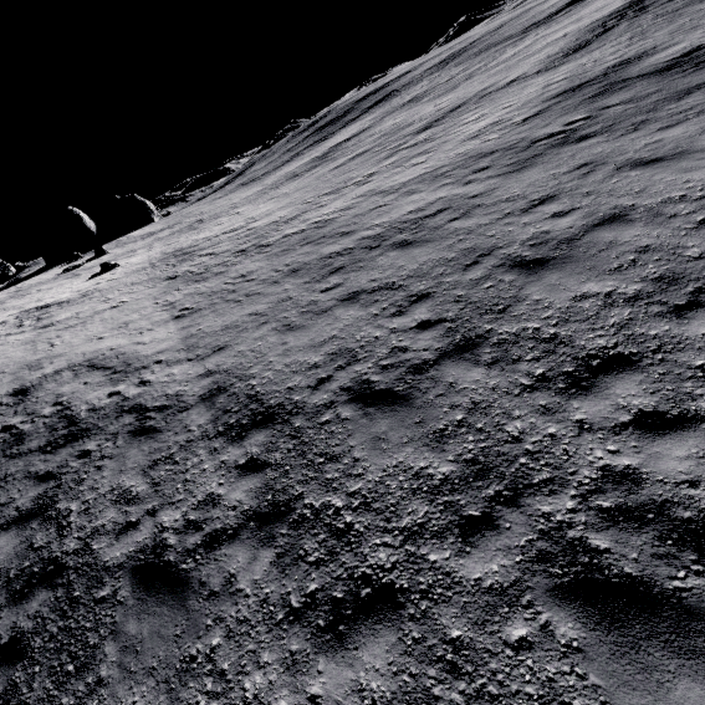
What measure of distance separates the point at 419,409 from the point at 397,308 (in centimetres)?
314

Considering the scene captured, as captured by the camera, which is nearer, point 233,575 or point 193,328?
point 233,575

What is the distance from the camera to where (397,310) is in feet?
28.5

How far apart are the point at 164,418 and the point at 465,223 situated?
29.5ft

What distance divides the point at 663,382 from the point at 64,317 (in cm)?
2470

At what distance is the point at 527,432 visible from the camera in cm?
504

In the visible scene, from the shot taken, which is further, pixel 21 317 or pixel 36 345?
pixel 21 317

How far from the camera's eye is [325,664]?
4.19m

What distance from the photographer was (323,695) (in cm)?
400

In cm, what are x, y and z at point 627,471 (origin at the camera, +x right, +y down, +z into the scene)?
(288, 124, 415)

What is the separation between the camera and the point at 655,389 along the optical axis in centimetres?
465

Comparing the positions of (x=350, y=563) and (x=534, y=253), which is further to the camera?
(x=534, y=253)

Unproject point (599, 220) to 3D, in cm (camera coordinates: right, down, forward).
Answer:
(494, -265, 772)

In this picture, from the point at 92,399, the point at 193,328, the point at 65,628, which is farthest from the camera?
the point at 193,328

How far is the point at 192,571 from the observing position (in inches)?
227

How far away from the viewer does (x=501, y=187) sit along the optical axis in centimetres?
1129

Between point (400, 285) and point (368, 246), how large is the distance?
11.3 feet

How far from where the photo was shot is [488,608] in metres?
3.86

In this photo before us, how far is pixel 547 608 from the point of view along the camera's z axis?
3.64m

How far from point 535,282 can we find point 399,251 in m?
4.56

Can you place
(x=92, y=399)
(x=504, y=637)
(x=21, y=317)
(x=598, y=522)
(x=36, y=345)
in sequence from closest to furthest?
(x=504, y=637) < (x=598, y=522) < (x=92, y=399) < (x=36, y=345) < (x=21, y=317)

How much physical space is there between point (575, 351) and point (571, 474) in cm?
199

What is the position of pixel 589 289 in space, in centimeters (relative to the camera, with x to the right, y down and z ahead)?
(392, -106, 643)
